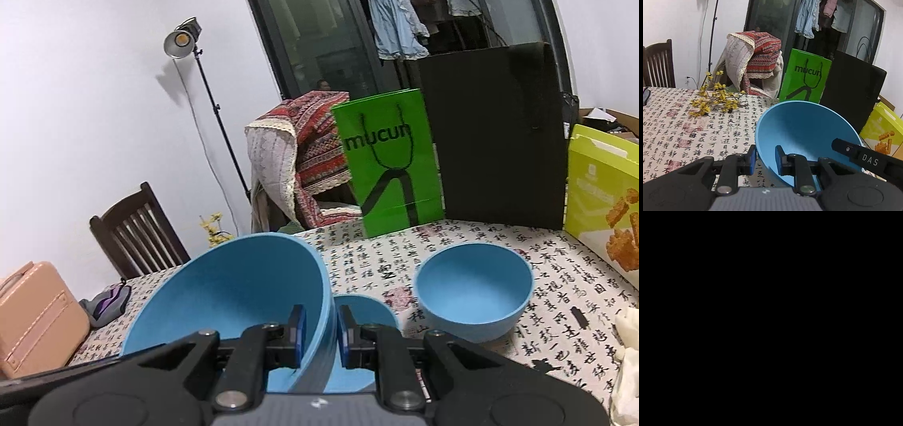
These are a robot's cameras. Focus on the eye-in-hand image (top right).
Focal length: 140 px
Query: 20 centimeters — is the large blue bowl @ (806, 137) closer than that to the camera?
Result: Nope
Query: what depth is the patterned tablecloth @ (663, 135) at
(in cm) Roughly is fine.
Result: 36 centimeters
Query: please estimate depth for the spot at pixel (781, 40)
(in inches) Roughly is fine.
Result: 78 inches
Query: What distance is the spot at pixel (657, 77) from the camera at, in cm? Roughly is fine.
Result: 81 centimeters
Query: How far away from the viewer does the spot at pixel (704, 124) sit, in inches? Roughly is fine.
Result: 18 inches
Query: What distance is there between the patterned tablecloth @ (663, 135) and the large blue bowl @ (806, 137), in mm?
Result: 440 millimeters
